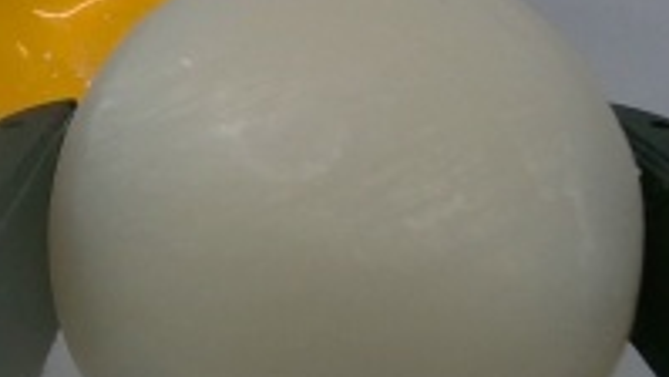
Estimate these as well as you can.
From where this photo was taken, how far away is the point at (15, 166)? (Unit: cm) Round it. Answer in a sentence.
Looking through the camera, the point at (15, 166) is about 8 cm away.
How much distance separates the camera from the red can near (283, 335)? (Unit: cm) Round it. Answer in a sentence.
I can't find the red can in this picture.
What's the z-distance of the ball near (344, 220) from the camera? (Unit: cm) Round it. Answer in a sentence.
The estimated depth of the ball near (344, 220) from the camera is 7 cm.
